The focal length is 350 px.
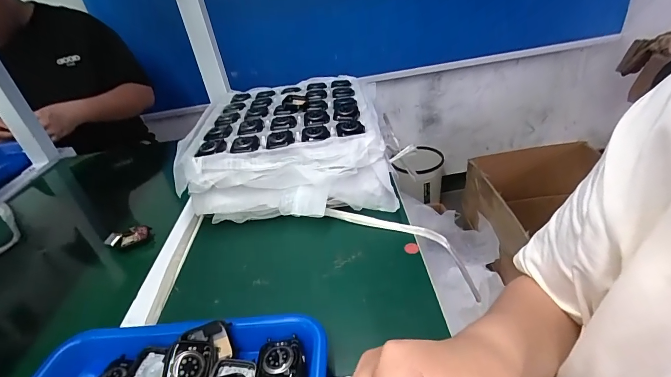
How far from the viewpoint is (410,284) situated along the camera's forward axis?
1.221 feet

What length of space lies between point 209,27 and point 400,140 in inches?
28.97

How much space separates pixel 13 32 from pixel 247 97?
2.453 ft

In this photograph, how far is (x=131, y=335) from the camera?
1.044 ft

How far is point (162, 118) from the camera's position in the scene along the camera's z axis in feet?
3.73

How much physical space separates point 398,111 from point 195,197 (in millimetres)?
832

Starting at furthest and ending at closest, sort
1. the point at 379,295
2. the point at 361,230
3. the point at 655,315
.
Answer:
the point at 361,230, the point at 379,295, the point at 655,315

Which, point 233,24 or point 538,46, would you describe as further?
point 538,46

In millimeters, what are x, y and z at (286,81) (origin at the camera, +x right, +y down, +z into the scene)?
(-153, -336, 1100)

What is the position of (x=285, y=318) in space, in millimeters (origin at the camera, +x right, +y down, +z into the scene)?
(-44, 113, 306)

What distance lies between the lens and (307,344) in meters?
0.29

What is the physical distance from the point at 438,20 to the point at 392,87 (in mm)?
397

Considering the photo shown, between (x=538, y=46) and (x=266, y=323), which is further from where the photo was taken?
(x=538, y=46)

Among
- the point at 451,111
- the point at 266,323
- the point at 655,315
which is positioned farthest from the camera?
the point at 451,111

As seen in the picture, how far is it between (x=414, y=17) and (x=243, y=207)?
1.466 ft

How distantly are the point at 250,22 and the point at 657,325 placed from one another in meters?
0.85

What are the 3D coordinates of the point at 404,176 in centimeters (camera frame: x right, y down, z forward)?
(22.4, -3.9, 114.3)

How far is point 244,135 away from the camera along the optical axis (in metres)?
0.49

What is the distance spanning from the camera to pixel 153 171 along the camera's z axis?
1.13m

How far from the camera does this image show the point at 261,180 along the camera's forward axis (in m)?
0.46

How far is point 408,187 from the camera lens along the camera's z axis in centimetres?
120.0

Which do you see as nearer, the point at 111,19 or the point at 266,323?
the point at 266,323

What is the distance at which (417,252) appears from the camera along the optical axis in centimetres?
40.4
